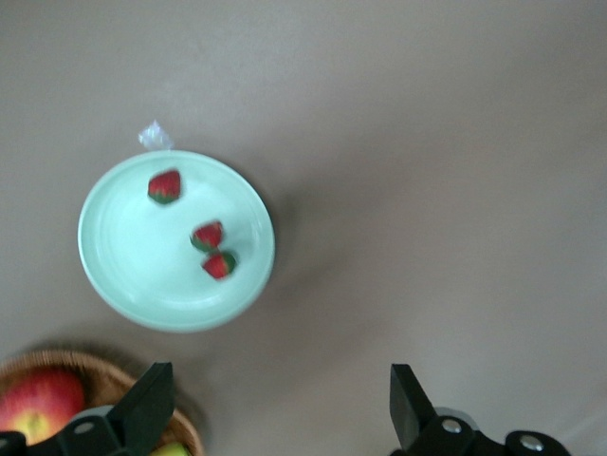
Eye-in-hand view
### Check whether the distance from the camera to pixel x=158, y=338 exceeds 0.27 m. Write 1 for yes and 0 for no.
1

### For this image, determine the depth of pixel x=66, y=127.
Looks like 0.358 m.

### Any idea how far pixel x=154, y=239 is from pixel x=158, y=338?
Close to 0.125 m.

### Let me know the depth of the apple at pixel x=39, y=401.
About 0.371 m.

